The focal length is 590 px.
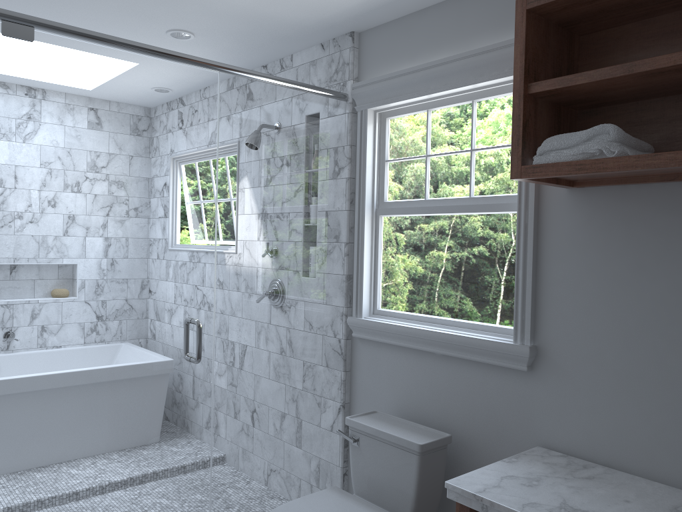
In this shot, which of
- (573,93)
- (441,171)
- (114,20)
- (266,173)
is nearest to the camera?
(573,93)

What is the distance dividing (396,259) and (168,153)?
8924 millimetres

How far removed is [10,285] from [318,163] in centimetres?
331

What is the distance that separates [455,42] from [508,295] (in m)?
12.1

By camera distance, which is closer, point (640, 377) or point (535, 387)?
point (640, 377)

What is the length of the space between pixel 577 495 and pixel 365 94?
6.36ft

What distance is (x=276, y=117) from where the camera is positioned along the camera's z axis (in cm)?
674

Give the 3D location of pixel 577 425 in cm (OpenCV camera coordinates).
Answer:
(83, 60, 208)

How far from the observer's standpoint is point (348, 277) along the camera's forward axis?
2961 millimetres

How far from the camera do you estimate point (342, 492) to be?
2.45 metres

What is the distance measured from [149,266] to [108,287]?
0.52m

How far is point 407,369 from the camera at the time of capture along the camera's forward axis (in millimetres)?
2695

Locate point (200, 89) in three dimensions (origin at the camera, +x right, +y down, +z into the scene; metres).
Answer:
(-1.68, -1.99, 7.06)

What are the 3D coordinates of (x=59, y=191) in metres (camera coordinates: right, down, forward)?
(-2.96, -0.68, 6.20)

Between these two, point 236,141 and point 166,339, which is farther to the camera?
point 236,141

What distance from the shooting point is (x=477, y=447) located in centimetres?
240

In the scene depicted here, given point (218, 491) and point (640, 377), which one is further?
point (218, 491)

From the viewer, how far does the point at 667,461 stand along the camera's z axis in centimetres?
185

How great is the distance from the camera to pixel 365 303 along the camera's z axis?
114 inches

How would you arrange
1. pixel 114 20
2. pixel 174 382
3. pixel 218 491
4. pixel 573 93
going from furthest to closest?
pixel 174 382, pixel 218 491, pixel 114 20, pixel 573 93

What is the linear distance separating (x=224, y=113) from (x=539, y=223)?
17.4ft

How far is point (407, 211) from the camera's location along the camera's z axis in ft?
9.03

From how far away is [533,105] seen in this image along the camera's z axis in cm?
188
